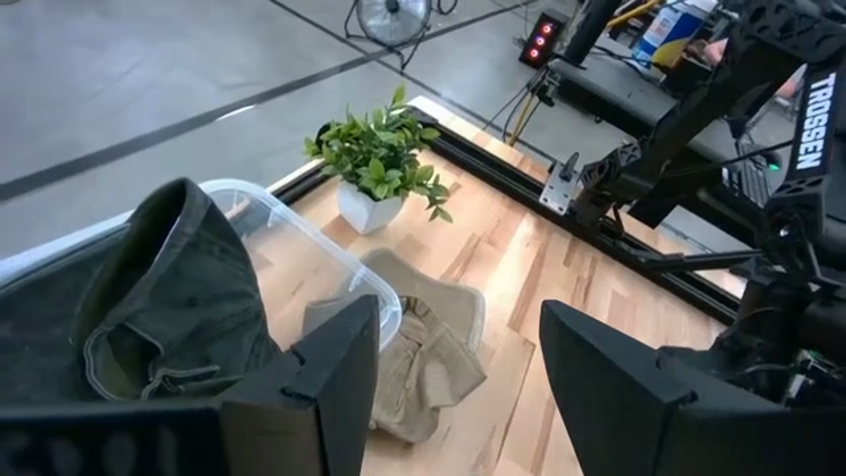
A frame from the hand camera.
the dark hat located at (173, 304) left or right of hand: Left.
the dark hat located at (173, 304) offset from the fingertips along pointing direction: 17.9 centimeters.
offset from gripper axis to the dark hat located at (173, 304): Left: 19.5 centimeters, down: 9.2 centimeters.
